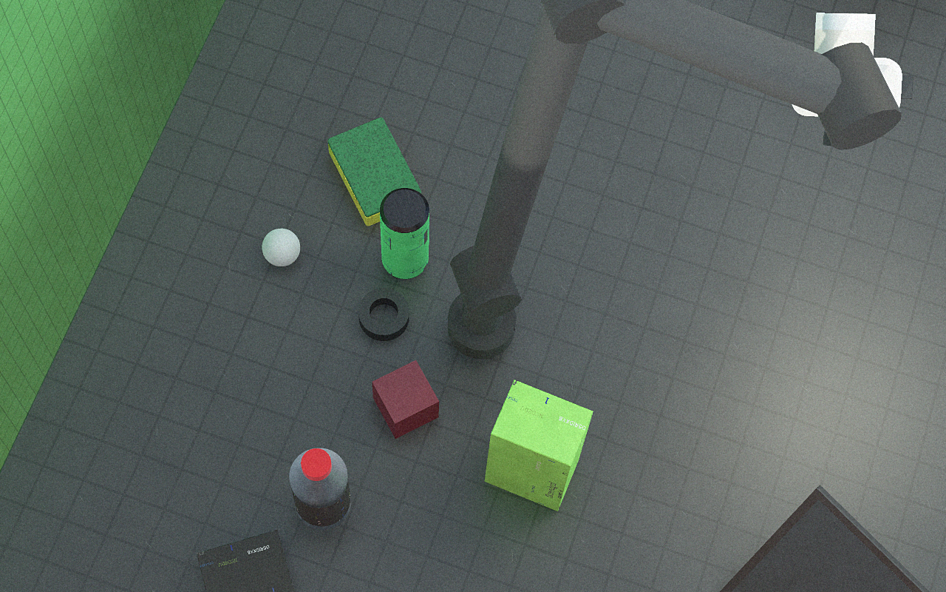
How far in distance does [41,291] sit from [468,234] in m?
0.725

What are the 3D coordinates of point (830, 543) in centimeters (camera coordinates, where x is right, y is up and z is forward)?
(35.4, -24.5, 170.8)

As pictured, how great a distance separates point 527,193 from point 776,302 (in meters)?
0.486

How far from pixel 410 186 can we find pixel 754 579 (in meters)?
0.580

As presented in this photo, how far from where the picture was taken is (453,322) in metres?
1.894

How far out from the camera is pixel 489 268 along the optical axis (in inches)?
67.95

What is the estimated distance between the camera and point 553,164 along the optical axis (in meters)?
2.011

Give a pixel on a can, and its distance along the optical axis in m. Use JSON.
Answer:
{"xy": [404, 232], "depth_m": 1.829}

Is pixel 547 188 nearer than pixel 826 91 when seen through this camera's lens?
No

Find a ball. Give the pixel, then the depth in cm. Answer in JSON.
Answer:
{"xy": [281, 247], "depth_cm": 191.5}

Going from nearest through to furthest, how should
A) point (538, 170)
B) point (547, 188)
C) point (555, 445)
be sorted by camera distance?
1. point (538, 170)
2. point (555, 445)
3. point (547, 188)

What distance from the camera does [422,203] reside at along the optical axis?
1.838 metres

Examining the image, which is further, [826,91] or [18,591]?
[18,591]

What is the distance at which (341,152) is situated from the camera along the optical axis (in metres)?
1.973

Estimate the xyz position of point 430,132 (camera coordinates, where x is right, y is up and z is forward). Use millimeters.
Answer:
(-50, 192, 2022)

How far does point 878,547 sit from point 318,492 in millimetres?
555

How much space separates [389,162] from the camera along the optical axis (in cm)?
197.0

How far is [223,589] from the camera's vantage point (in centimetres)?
177.9

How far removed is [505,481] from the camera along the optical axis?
183.0 cm
